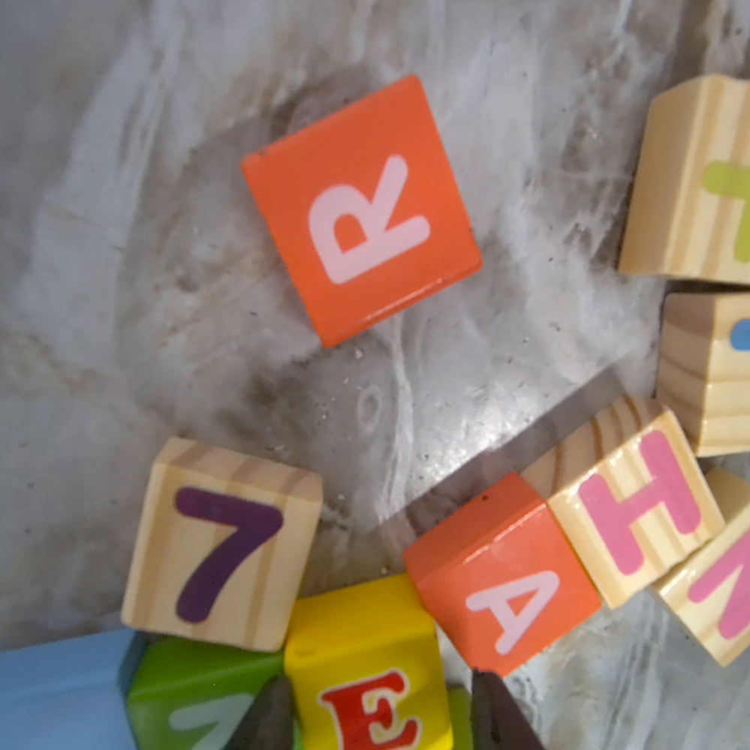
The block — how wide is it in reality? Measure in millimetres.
29

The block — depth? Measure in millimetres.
99

